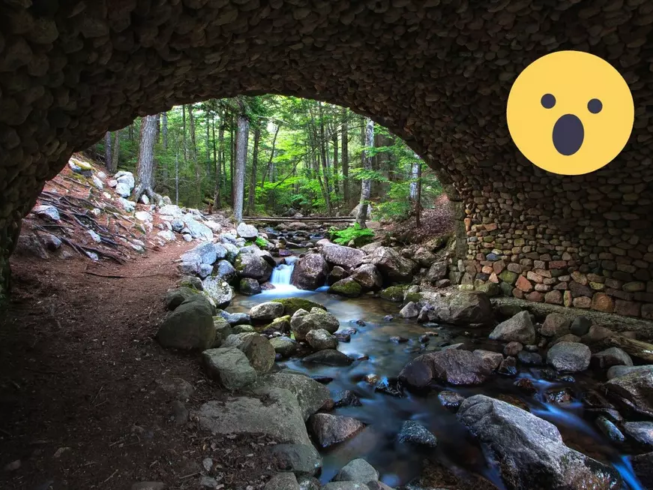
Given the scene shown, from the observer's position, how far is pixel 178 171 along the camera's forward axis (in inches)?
650

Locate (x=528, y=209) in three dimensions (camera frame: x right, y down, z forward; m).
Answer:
(3.47, -0.60, 6.30)

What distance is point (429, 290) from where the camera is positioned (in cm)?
792

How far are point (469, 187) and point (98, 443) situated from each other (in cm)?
670

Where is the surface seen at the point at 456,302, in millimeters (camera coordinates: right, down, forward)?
(2421, 1066, 6836)

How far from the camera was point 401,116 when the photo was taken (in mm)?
6118

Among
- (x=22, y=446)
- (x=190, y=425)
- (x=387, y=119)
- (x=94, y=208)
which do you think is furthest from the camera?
(x=94, y=208)

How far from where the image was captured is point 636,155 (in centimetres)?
470

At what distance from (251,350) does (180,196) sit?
48.0 ft

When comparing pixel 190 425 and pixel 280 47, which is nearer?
pixel 190 425

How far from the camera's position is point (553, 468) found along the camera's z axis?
276cm

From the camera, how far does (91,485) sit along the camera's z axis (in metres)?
1.94

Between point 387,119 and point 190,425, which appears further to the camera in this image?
point 387,119

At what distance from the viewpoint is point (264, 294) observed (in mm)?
8378

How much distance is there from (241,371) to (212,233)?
26.4ft

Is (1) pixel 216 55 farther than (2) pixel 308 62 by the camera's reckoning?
No

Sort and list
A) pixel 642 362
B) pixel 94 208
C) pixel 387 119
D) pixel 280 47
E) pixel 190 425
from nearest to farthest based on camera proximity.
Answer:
pixel 190 425, pixel 280 47, pixel 642 362, pixel 387 119, pixel 94 208

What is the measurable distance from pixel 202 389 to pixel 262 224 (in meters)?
13.3

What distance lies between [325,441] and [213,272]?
5559mm

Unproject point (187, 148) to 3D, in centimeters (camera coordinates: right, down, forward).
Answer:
(-650, -447, 1701)

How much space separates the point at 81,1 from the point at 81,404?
2493 mm

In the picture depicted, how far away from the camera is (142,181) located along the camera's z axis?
10.4 m

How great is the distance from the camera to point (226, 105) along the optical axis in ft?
33.6
